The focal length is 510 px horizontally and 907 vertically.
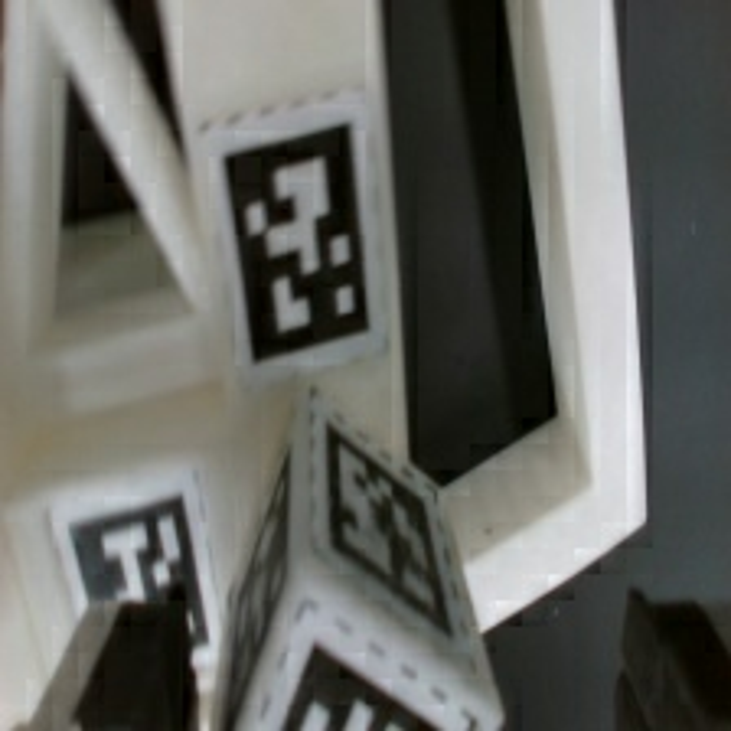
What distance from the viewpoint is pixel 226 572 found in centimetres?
10.0

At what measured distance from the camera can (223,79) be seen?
84 mm

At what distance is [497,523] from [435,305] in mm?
54

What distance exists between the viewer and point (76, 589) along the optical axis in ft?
0.323

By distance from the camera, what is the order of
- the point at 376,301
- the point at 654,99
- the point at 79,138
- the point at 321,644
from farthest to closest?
the point at 654,99 → the point at 79,138 → the point at 376,301 → the point at 321,644

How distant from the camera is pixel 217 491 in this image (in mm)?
97

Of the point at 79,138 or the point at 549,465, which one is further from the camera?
the point at 549,465

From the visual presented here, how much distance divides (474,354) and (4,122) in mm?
160

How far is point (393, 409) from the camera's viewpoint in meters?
0.098

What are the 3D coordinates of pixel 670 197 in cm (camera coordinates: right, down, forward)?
(11.6, -3.5, 20.1)

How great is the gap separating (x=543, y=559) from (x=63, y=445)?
6.44 inches

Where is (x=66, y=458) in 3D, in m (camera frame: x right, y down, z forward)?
(-0.056, 0.010, 0.096)

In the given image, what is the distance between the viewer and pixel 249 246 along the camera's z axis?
0.089 metres

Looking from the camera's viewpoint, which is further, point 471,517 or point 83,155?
point 471,517

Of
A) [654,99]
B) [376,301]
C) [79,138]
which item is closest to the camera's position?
[376,301]

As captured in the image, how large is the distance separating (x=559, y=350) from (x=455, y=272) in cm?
4.4

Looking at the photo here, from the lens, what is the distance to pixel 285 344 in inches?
3.67

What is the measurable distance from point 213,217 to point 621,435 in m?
0.158

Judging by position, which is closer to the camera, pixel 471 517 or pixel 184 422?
pixel 184 422

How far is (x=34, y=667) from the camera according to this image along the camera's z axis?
101 millimetres

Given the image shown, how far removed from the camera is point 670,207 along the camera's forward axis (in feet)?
0.663

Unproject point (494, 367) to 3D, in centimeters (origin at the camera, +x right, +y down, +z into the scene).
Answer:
(5.0, 0.2, 21.0)

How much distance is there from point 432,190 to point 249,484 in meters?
0.113
